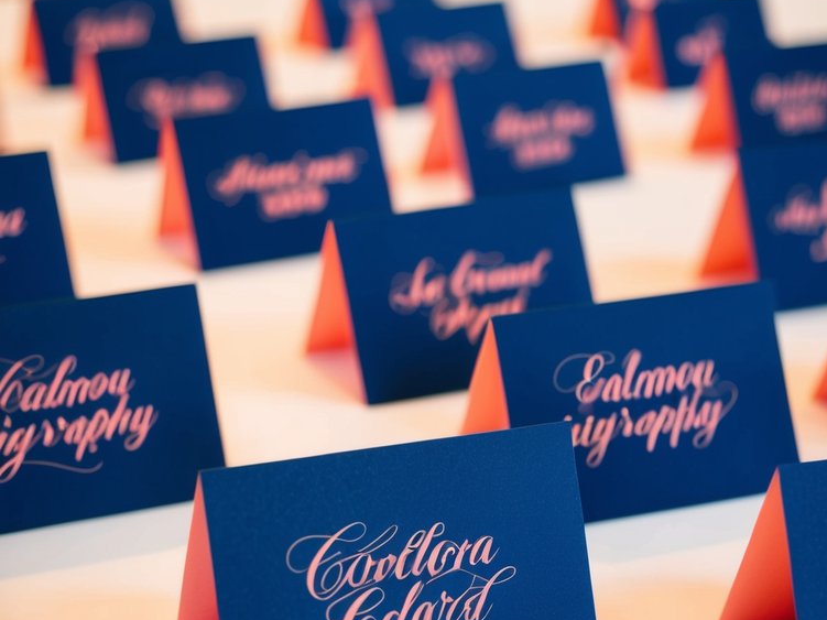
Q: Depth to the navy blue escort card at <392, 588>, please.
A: It's 53.0 cm away.
